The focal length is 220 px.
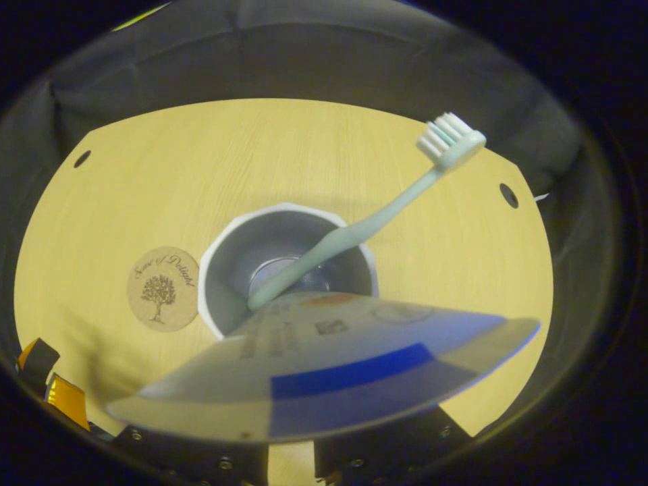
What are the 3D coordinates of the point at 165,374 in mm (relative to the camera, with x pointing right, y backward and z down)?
(-139, -124, 139)

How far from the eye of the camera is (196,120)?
0.827 ft

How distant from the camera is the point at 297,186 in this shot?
0.713ft

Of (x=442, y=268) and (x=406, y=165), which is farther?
(x=406, y=165)

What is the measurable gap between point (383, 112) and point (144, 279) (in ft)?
1.45

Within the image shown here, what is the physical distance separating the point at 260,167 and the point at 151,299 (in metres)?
0.20

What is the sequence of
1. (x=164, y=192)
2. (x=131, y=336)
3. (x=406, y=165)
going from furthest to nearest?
1. (x=406, y=165)
2. (x=164, y=192)
3. (x=131, y=336)

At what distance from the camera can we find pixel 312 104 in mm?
291

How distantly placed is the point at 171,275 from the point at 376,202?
8.67 inches

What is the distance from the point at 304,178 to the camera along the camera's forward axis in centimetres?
22.3

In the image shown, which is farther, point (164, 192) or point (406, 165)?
point (406, 165)

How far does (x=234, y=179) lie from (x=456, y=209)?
270 millimetres

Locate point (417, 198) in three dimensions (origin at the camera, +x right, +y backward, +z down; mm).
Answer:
(111, -234, -58)

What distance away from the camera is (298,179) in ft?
0.73

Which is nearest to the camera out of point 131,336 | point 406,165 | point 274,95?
point 131,336

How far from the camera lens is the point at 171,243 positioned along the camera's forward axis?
17.4 cm

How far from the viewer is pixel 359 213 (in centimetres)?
21.5

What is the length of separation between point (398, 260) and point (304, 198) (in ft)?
0.38

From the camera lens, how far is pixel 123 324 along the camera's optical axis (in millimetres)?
132

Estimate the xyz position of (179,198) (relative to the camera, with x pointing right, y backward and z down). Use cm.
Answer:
(-15.4, -19.4, -5.7)

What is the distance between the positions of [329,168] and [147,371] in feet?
1.03

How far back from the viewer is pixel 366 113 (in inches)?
11.79
